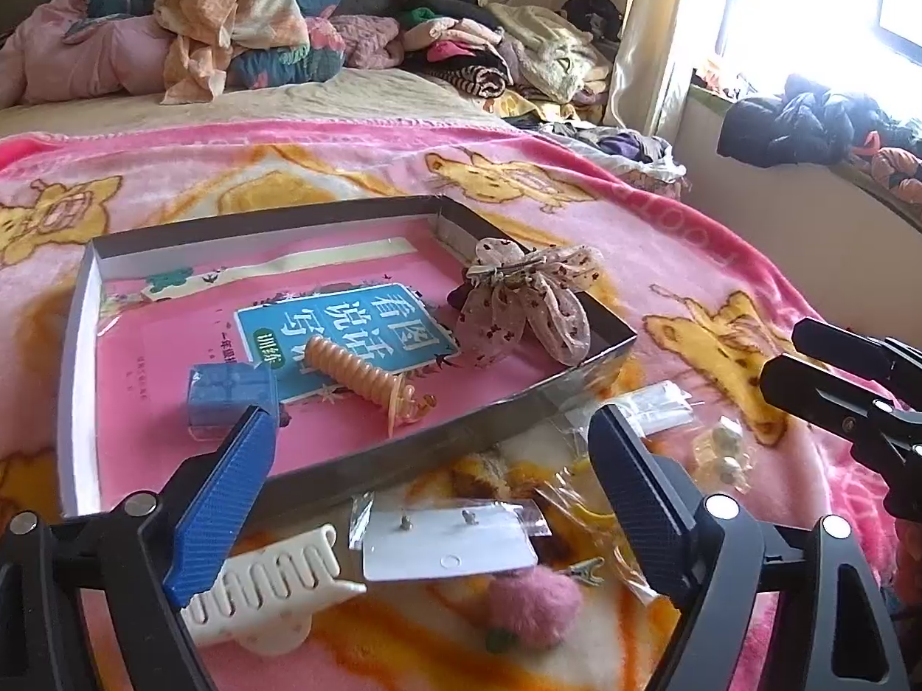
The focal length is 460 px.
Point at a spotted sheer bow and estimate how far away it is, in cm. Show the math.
Location: (524, 298)
Edge pixels: (465, 299), (584, 311)
Span in pixels = sqrt((584 - 465)**2 + (311 - 299)**2) = 120 px
Real span ~ 7.0 cm
Distance from the camera = focal length * real span / span in pixels = 460 * 7.0 / 120 = 26.8 cm
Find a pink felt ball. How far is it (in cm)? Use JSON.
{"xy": [532, 608], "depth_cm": 13.0}
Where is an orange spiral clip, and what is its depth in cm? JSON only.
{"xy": [355, 376], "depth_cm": 22.8}
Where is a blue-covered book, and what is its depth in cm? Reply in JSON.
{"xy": [355, 328], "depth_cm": 27.9}
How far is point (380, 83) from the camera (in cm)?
120.9
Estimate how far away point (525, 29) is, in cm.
164.5
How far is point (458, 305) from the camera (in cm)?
31.1
